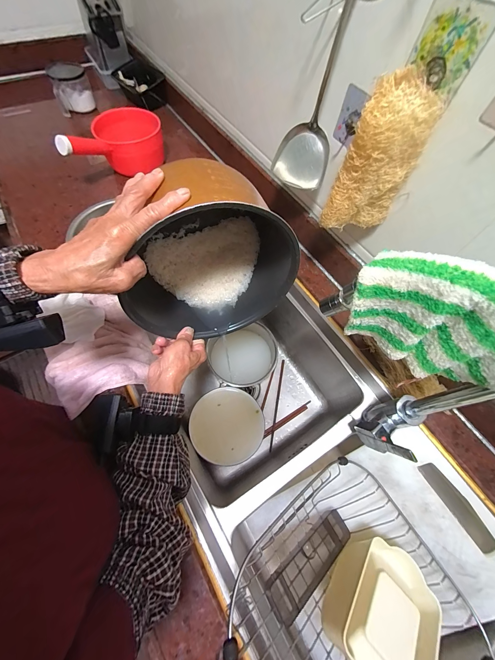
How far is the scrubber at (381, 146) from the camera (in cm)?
34.8
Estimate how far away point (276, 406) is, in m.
0.681
